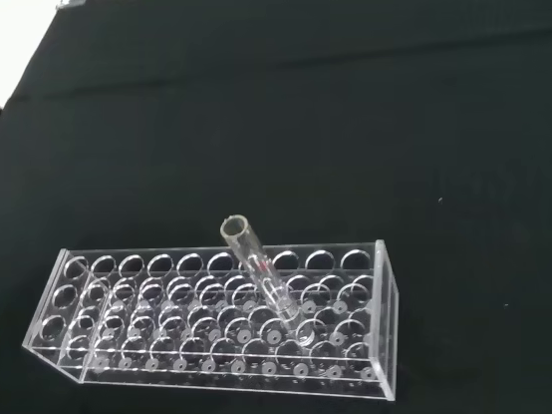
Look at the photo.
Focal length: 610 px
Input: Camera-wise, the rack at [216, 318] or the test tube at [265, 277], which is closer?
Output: The test tube.
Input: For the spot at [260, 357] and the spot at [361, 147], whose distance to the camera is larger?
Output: The spot at [361, 147].
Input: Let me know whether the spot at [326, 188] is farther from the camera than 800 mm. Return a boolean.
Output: False
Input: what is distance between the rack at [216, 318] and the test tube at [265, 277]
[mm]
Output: ~102 mm.
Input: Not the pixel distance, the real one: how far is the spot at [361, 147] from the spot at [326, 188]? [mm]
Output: ~52 mm.
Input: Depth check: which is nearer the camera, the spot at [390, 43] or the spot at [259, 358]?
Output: The spot at [259, 358].
